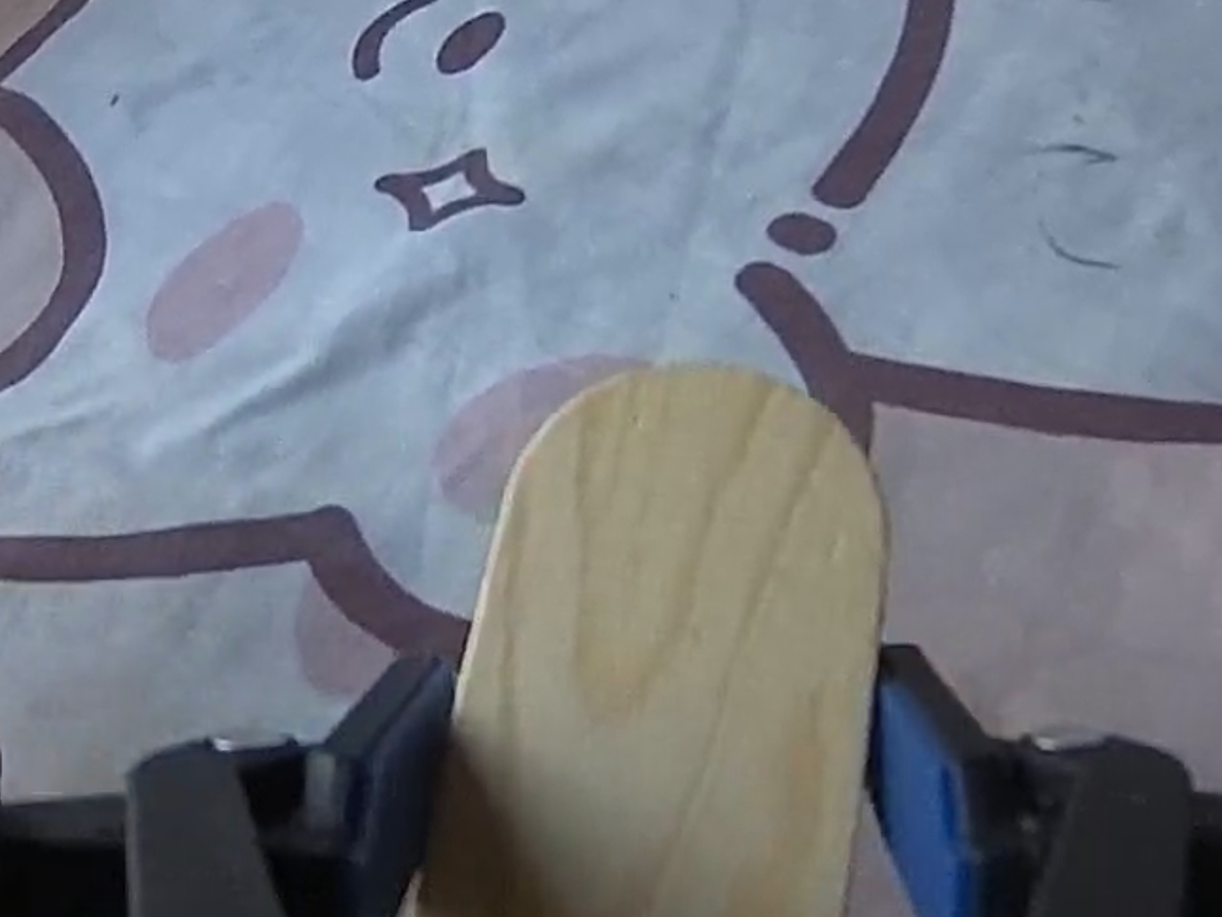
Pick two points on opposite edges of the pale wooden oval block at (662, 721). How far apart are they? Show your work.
True span ≈ 3.9 cm
Endpoints: (458, 691), (865, 752)
Apparent span = sqrt((865 - 458)^2 + (752 - 691)^2) = 412 px
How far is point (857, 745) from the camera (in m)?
0.13
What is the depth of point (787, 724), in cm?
12.8
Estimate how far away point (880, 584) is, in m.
0.14
